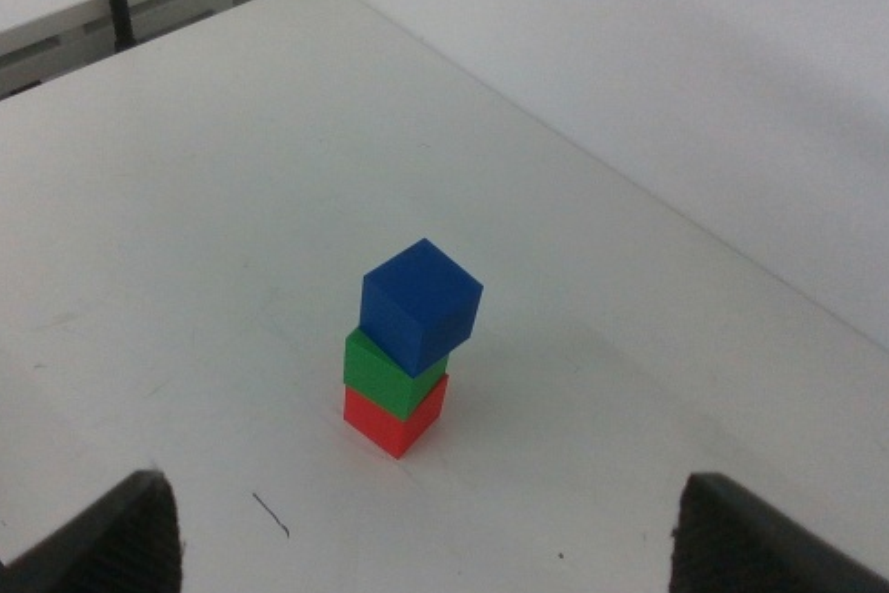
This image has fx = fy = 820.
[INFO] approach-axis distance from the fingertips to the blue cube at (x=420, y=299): 0.330 m
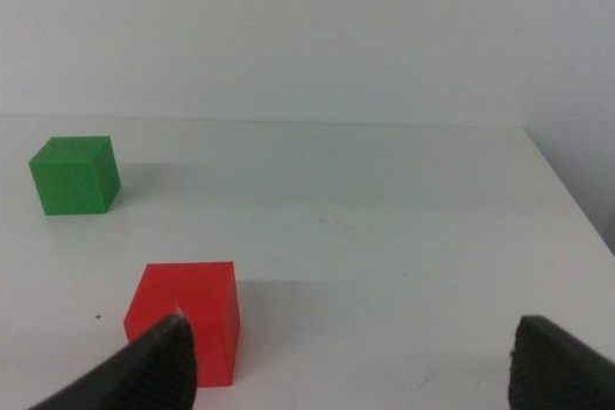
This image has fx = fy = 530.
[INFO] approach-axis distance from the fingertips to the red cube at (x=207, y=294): 0.152 m
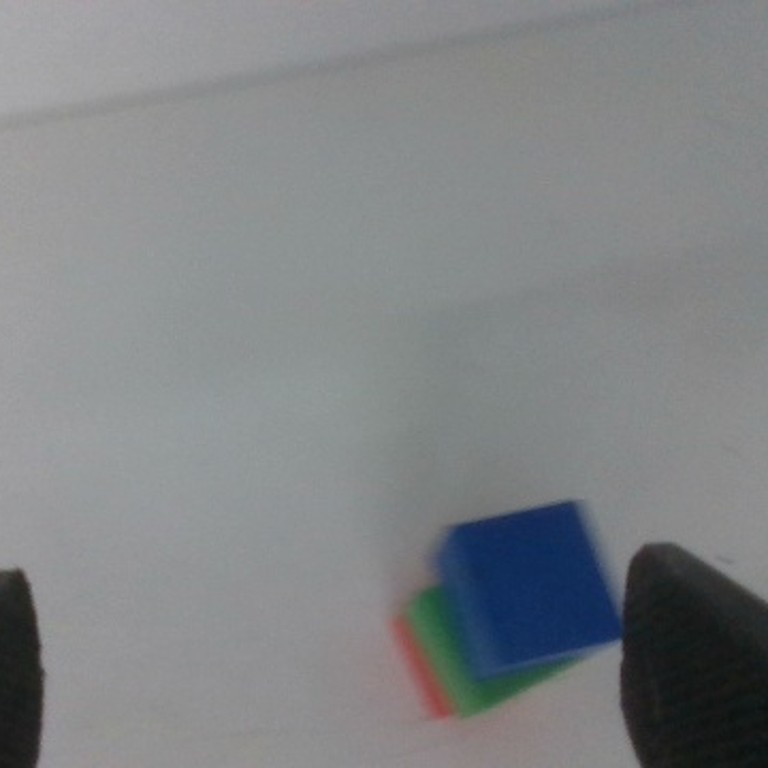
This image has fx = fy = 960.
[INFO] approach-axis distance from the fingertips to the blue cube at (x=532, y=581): 0.185 m
